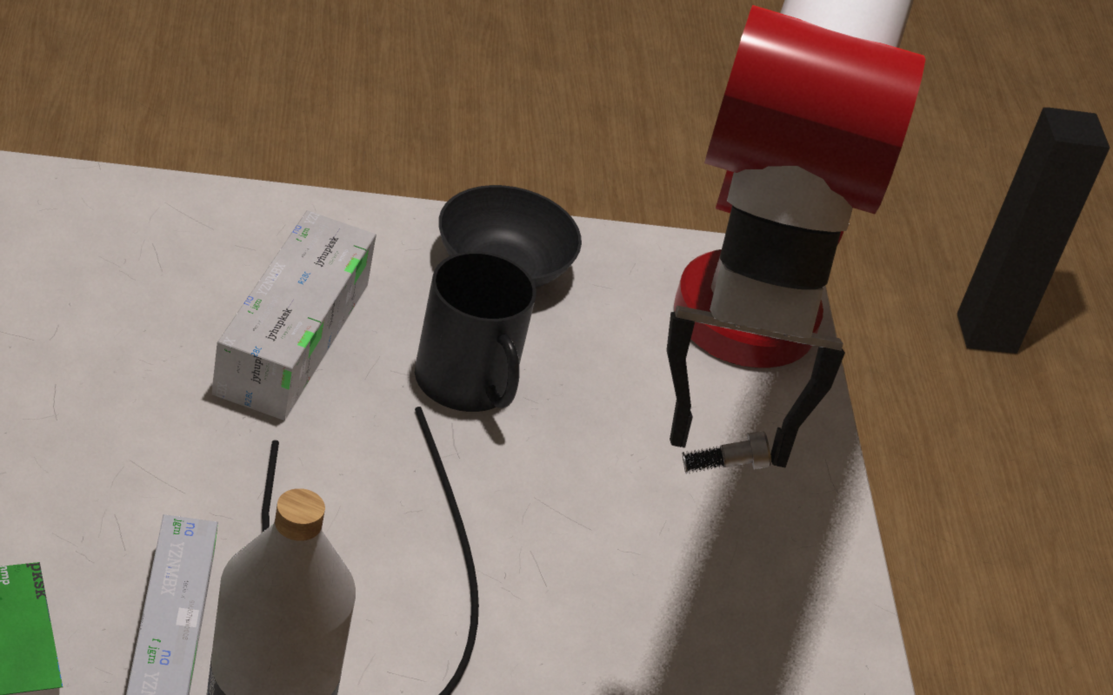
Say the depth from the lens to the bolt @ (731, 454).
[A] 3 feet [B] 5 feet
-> [B]
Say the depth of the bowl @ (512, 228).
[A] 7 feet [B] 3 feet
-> [A]
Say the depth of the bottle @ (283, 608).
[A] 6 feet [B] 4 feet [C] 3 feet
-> [B]
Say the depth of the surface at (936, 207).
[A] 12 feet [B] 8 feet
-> [A]
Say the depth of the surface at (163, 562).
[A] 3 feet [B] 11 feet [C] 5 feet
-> [C]
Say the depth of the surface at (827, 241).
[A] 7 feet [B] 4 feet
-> [B]
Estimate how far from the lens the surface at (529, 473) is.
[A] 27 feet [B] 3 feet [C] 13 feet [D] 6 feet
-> [D]
